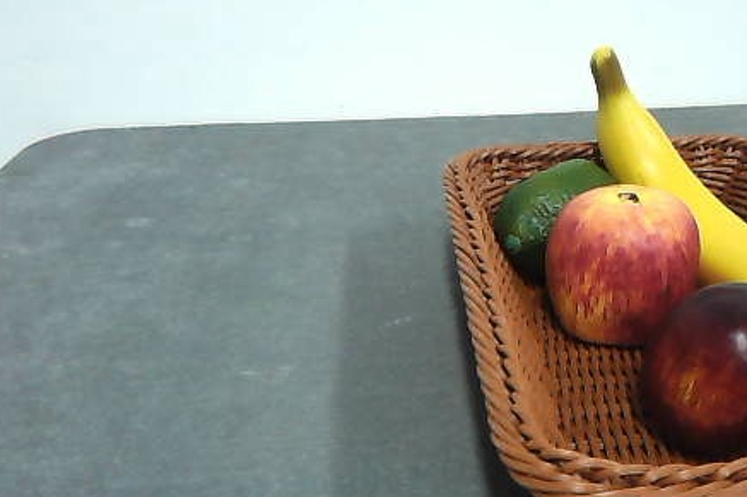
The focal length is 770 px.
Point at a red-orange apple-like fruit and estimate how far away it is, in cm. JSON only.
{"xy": [624, 238], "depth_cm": 32.9}
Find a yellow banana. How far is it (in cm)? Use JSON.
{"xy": [640, 152], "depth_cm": 41.1}
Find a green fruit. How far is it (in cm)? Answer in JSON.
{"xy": [525, 216], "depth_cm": 39.3}
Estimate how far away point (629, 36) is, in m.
0.697
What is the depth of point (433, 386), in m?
0.357
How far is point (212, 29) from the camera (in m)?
0.652
